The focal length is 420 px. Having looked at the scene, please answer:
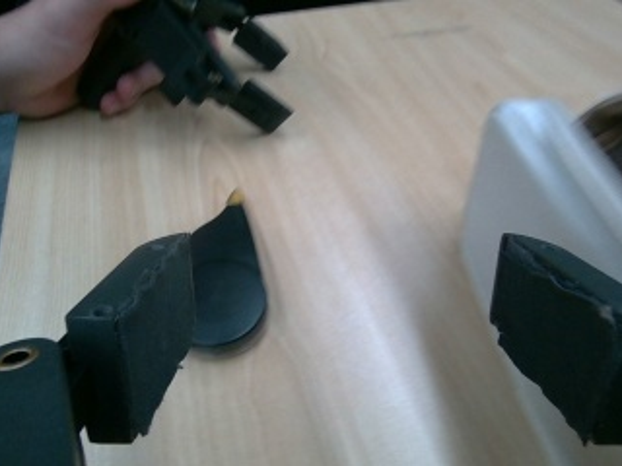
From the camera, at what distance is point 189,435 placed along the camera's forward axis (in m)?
0.17

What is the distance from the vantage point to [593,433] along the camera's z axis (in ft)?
0.23

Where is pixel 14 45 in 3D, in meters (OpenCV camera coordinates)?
(-0.170, -0.108, 0.239)

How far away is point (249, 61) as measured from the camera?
1.175 feet

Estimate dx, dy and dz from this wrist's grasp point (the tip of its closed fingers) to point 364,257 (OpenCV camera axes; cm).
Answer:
(2.2, 0.5, 12.2)

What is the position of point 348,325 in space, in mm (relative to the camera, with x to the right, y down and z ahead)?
(19, 45, 208)

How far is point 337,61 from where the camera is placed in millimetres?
362

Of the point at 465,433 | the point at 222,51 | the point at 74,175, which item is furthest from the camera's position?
the point at 222,51

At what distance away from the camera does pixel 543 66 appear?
1.205ft

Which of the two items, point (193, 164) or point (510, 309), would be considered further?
point (193, 164)

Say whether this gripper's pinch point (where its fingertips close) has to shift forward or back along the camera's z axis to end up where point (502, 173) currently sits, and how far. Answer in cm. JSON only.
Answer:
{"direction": "forward", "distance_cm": 5.5}

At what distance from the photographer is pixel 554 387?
7.8 centimetres

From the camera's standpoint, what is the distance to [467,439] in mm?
177

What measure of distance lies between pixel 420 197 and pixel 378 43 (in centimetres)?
19.1

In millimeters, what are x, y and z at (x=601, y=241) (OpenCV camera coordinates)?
(83, 2, 120)

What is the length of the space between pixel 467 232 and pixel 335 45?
0.24 m

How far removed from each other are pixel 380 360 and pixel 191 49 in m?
0.20

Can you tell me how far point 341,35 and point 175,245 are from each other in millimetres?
360

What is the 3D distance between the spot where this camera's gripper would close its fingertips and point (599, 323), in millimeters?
59

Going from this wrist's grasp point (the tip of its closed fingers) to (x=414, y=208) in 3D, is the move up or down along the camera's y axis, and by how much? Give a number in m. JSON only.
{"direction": "up", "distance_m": 0.023}

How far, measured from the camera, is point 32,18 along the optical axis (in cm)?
23.5

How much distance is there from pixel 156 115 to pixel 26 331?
17.4 centimetres

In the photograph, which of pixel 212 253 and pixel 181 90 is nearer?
pixel 212 253

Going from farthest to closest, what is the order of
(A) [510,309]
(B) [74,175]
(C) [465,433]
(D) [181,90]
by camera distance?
(B) [74,175]
(D) [181,90]
(C) [465,433]
(A) [510,309]

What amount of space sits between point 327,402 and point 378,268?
7.7 cm

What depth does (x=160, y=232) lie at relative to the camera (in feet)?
0.79

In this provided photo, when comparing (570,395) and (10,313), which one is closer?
(570,395)
